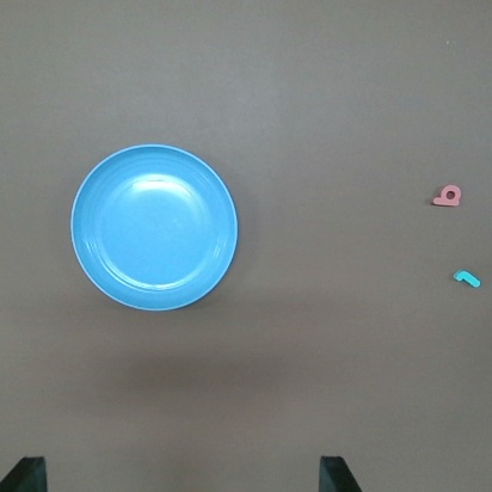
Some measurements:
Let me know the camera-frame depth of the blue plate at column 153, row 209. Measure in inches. roughly 22.2 inches
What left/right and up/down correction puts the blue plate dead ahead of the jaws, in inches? left: 2.5 inches, then up: 5.0 inches
